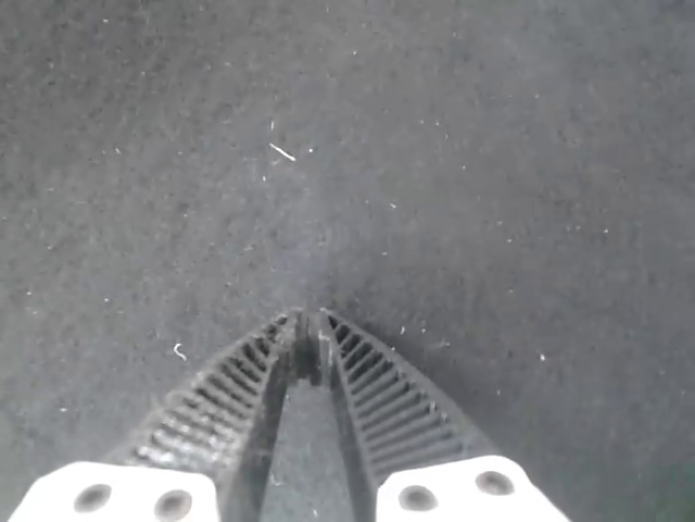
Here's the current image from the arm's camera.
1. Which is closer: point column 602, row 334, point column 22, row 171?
point column 602, row 334
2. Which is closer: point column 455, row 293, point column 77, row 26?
point column 455, row 293
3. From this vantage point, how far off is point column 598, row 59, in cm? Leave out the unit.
13.9
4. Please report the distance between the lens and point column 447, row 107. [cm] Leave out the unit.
14.2
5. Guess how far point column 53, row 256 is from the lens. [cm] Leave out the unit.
15.5
